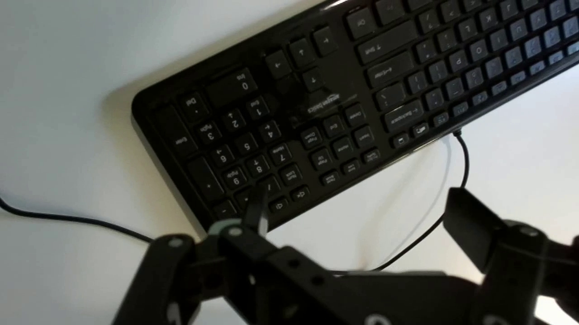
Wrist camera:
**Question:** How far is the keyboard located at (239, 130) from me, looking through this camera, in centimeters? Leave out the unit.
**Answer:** 23.9

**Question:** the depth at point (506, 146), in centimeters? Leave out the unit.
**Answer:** 32.7

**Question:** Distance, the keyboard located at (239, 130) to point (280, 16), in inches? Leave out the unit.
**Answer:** 3.4

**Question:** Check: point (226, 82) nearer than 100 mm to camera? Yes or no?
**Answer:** No

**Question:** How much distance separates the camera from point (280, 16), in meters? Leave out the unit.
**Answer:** 0.238

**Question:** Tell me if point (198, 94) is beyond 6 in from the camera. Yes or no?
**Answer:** Yes

